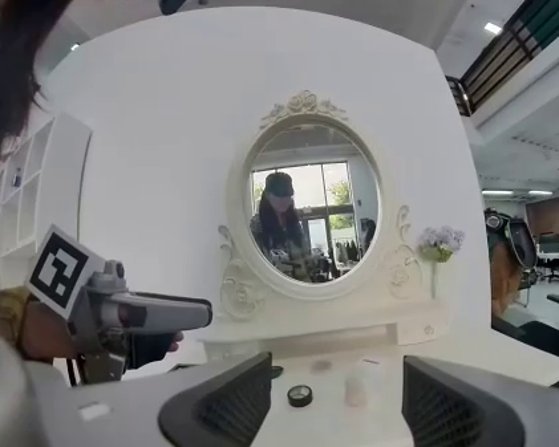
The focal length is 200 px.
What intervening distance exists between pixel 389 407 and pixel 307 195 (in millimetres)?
626

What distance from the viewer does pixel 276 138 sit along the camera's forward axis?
2.398 feet

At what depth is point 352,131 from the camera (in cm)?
63.3

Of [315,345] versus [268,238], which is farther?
[268,238]

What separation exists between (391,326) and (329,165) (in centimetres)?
56.4

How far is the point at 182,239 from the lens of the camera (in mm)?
704

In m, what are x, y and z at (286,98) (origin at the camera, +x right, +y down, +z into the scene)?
(0.006, -0.452, 0.697)

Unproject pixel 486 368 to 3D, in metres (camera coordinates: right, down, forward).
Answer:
(0.404, 0.285, 0.194)

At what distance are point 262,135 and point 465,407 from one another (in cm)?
76.5

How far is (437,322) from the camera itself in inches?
14.88

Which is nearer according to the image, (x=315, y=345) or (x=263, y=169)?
(x=315, y=345)

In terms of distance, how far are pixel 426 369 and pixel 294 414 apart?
1.165 feet

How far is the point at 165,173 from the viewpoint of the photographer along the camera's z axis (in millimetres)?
772

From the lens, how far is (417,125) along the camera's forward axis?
2.048ft

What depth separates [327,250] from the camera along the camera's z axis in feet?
2.10

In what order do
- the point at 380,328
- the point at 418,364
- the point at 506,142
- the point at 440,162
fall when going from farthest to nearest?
the point at 506,142
the point at 440,162
the point at 380,328
the point at 418,364

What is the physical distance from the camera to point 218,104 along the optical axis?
0.77 m

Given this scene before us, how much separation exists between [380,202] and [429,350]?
0.47 metres

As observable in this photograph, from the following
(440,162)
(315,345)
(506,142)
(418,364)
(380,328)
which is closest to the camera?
(418,364)

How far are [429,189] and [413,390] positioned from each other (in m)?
0.72

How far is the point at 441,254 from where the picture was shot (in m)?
0.48

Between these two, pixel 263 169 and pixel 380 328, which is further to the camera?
pixel 263 169

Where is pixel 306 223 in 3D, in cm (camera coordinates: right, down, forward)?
(8.7, -0.1, 66.8)
